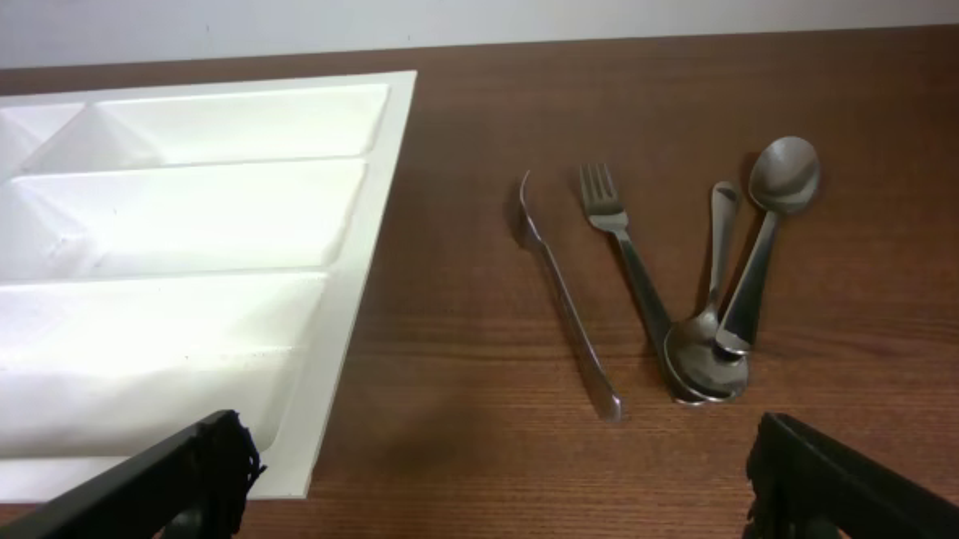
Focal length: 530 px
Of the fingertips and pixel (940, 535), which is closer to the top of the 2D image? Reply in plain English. The fingertips are nearer the top of the 2D image than pixel (940, 535).
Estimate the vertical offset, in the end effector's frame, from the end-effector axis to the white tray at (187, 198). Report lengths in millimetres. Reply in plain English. Go 50 millimeters down.
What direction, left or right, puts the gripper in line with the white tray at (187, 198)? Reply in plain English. Pretty sure it's left.
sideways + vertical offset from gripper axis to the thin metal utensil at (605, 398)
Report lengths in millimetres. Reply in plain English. You'd move 55 millimeters right and 114 millimeters down.
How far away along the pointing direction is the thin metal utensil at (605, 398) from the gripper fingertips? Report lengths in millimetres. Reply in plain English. Around 143 millimeters to go.
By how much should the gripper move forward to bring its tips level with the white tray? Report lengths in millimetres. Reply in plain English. Close to 271 millimeters.
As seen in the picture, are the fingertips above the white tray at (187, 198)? No.
